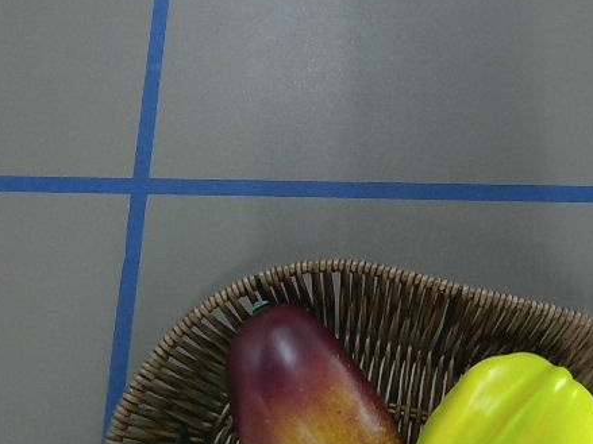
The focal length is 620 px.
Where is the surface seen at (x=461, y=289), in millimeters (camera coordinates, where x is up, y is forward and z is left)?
(-34, 311, -83)

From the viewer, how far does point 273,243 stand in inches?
14.53

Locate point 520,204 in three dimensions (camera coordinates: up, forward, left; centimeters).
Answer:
(1.0, 36.2, -13.2)

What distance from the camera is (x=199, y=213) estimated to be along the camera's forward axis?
0.376 m

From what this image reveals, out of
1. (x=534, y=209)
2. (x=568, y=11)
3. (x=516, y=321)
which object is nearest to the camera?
(x=516, y=321)

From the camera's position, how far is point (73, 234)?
0.379m

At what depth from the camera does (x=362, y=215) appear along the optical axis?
14.50 inches

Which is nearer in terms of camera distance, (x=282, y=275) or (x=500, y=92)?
(x=282, y=275)

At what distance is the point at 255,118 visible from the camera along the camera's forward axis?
15.21 inches

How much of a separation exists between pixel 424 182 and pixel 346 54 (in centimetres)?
9.7

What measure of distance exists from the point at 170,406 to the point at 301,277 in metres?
0.096

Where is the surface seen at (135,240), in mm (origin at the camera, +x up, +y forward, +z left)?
(-11, 376, 96)

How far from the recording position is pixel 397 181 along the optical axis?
0.371m

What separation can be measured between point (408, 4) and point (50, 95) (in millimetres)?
237

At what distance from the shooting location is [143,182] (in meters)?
0.383

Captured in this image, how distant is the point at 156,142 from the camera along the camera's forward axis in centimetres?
38.8

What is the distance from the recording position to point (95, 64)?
0.402m

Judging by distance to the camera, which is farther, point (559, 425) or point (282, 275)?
point (282, 275)

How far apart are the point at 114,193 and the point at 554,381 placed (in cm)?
26.5

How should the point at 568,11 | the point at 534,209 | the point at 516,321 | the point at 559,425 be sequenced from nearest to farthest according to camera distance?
the point at 559,425 < the point at 516,321 < the point at 534,209 < the point at 568,11

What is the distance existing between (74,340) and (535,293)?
265 millimetres

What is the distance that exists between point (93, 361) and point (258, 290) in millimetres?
110

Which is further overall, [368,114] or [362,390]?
[368,114]
